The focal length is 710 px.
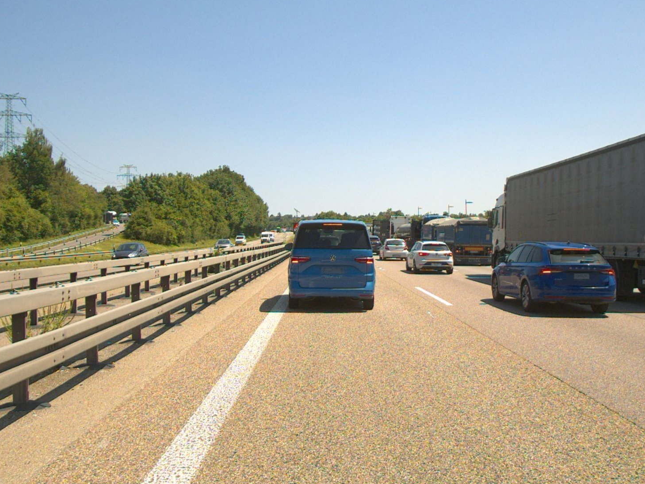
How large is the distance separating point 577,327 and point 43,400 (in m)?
9.27

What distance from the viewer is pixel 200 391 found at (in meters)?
7.34

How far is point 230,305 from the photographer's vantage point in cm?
1673

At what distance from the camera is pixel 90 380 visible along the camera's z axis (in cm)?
795

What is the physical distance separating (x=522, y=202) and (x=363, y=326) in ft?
52.9

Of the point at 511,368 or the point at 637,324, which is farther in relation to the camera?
the point at 637,324

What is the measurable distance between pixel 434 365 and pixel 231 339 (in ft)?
11.4

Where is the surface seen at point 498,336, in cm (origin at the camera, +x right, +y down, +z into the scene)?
(286, 146, 1154)

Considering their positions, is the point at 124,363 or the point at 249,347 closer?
the point at 124,363

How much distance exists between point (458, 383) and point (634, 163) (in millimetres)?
12116

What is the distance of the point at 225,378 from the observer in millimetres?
7957

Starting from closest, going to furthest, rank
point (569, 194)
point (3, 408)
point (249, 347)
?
point (3, 408), point (249, 347), point (569, 194)

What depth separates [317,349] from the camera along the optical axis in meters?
10.1

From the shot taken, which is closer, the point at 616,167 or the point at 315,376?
the point at 315,376

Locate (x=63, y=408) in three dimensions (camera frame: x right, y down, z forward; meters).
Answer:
(-2.39, 1.46, 6.67)

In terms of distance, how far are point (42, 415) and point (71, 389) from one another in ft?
3.76

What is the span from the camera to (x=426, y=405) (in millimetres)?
6653

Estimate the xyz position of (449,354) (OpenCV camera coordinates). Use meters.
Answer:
(1.73, 1.46, 9.67)

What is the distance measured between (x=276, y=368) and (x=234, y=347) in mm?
1863

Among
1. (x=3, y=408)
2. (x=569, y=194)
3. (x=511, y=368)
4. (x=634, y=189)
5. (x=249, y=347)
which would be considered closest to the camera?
(x=3, y=408)

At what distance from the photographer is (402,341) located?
10.9 m

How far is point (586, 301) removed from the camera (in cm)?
1411

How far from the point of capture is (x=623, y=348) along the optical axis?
10.2m
